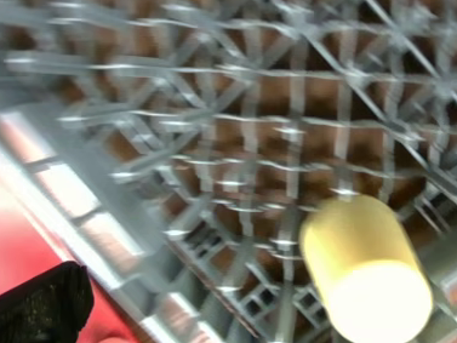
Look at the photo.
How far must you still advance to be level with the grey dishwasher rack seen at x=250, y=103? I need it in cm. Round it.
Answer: That'd be 24 centimetres.
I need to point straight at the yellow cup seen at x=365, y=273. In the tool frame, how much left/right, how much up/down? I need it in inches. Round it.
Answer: In the end effector's frame, pointing the fingers straight at the yellow cup seen at x=365, y=273 calls for a shift of 2 inches to the right and 4 inches down.
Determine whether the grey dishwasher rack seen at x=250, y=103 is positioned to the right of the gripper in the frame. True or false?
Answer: false
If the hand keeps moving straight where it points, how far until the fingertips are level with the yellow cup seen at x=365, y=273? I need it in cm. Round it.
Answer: Approx. 10 centimetres.
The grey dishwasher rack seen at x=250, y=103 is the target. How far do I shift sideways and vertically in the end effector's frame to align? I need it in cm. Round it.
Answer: Go 2 centimetres to the left and 4 centimetres down.
